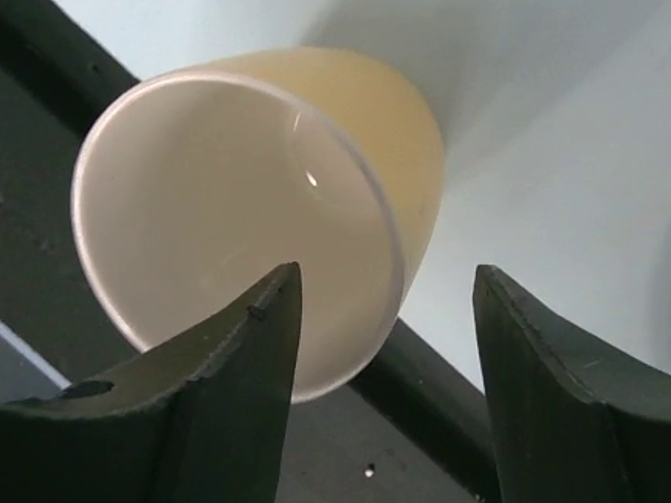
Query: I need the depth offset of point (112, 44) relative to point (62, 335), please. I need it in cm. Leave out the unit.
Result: -7.4
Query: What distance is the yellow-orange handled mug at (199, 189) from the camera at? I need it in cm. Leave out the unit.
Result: 17.4
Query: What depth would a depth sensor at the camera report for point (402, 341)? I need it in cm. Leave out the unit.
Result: 25.9
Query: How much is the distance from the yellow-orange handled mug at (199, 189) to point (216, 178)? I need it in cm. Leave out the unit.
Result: 0.8
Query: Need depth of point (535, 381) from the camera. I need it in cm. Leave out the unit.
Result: 8.5
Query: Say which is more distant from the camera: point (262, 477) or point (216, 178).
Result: point (216, 178)
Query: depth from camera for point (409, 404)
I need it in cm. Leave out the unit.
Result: 27.2
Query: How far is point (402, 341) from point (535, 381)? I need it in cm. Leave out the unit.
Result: 17.5
